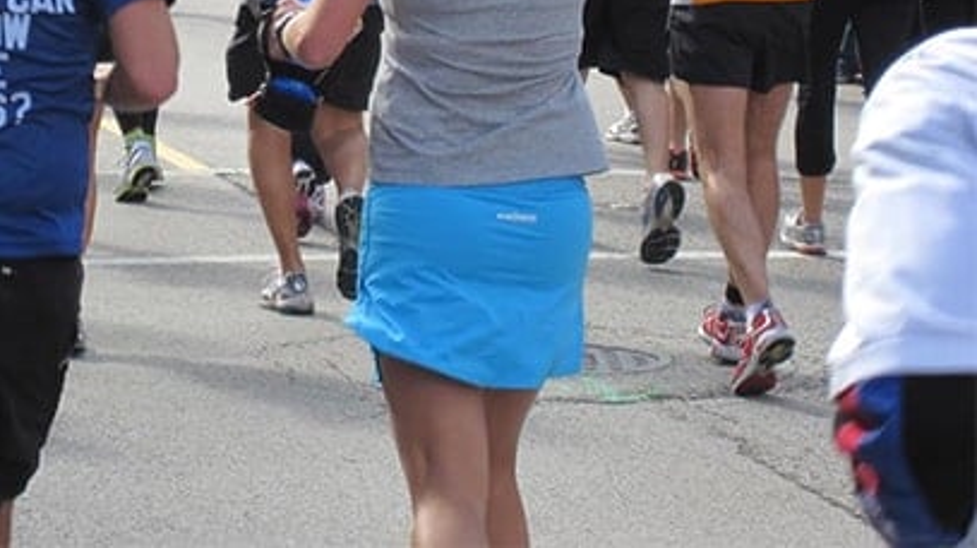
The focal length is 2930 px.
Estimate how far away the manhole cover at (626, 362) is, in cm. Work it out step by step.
Endpoints: (584, 356), (670, 362)
Actual size ≈ 26.1 cm
Size in the image = √((670 - 584)² + (362 - 356)²) = 86 px
Distance from the camera = focal length · actual size / size in the image = 2930 · 26.1 / 86 = 889.2 cm
